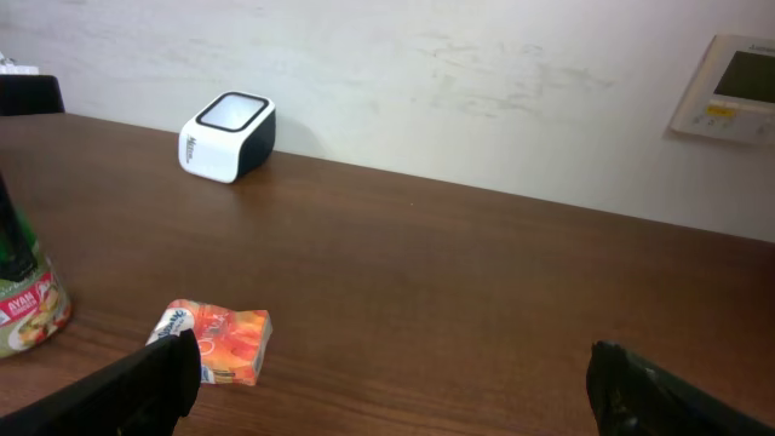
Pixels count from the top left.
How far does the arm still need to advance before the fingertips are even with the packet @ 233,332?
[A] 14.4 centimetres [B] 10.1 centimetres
A
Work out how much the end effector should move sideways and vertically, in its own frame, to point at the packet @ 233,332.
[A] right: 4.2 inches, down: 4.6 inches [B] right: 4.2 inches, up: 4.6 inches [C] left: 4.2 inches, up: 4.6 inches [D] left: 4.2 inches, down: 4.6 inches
D
